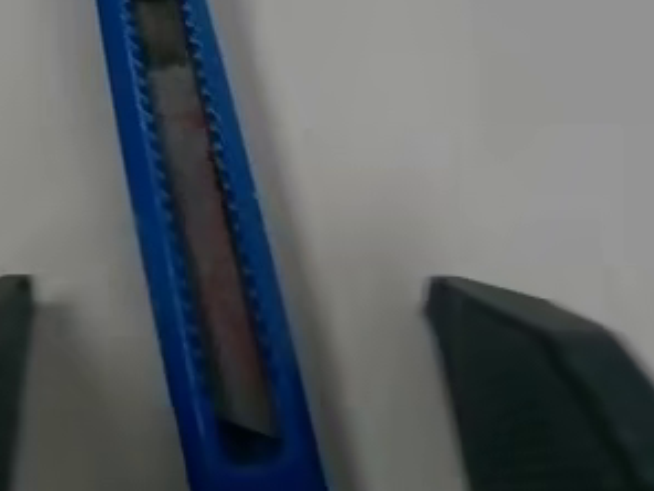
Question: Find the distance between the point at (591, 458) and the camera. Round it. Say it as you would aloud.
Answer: Seven centimetres.

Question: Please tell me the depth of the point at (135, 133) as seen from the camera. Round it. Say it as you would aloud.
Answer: Eleven centimetres.

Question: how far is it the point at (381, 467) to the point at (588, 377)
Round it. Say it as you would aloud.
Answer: Four centimetres.

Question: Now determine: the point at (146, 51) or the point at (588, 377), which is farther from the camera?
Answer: The point at (146, 51).

